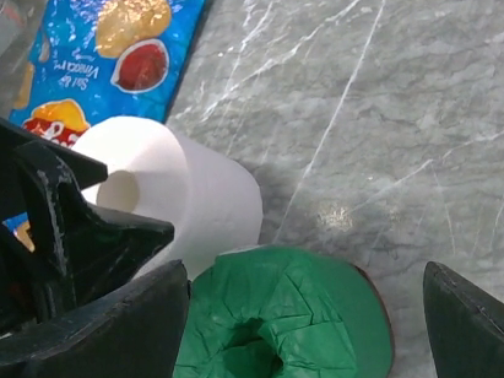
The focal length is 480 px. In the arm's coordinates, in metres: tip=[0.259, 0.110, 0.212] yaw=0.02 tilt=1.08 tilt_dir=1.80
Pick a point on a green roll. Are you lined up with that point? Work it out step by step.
Green roll: pixel (285, 352)
Spot straight below the gripper: (422, 286)
Gap right in the picture ≈ -0.049 m
Gap up in the picture ≈ -0.035 m
Picture right, in the arm's axes = (cos(yaw), sin(yaw)) = (cos(0.02), sin(0.02)) = (1.000, 0.020)
Picture up, in the arm's axes = (-sin(yaw), cos(yaw)) = (-0.020, 1.000)
Move = gap right × picture right + gap up × picture up = -0.049 × (1.000, 0.020) + (-0.035) × (-0.020, 1.000) = (-0.048, -0.036) m
New position = tip + move = (0.259, 0.110) + (-0.048, -0.036) = (0.211, 0.074) m
Distance to move = √((-0.048)² + (-0.036)²) = 0.060 m
Lined up (within 0.02 m)? 0.060 ≥ 0.02, so no
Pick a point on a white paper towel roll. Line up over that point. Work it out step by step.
White paper towel roll: pixel (171, 179)
Spot straight below the gripper: (422, 286)
Gap right in the picture ≈ -0.135 m
Gap up in the picture ≈ 0.064 m
Picture right, in the arm's axes = (cos(yaw), sin(yaw)) = (cos(0.02), sin(0.02)) = (1.000, 0.020)
Picture up, in the arm's axes = (-sin(yaw), cos(yaw)) = (-0.020, 1.000)
Move = gap right × picture right + gap up × picture up = -0.135 × (1.000, 0.020) + 0.064 × (-0.020, 1.000) = (-0.136, 0.061) m
New position = tip + move = (0.259, 0.110) + (-0.136, 0.061) = (0.123, 0.171) m
Distance to move = √((-0.136)² + 0.061²) = 0.149 m
Lined up already (within 0.02 m)? 0.149 ≥ 0.02, so no
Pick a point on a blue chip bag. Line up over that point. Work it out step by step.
Blue chip bag: pixel (124, 7)
Spot straight below the gripper: (422, 286)
Gap right in the picture ≈ -0.259 m
Gap up in the picture ≈ 0.252 m
Picture right, in the arm's axes = (cos(yaw), sin(yaw)) = (cos(0.02), sin(0.02)) = (1.000, 0.020)
Picture up, in the arm's axes = (-sin(yaw), cos(yaw)) = (-0.020, 1.000)
Move = gap right × picture right + gap up × picture up = -0.259 × (1.000, 0.020) + 0.252 × (-0.020, 1.000) = (-0.264, 0.247) m
New position = tip + move = (0.259, 0.110) + (-0.264, 0.247) = (-0.005, 0.357) m
Distance to move = √((-0.264)² + 0.247²) = 0.362 m
Lined up already (within 0.02 m)? 0.362 ≥ 0.02, so no
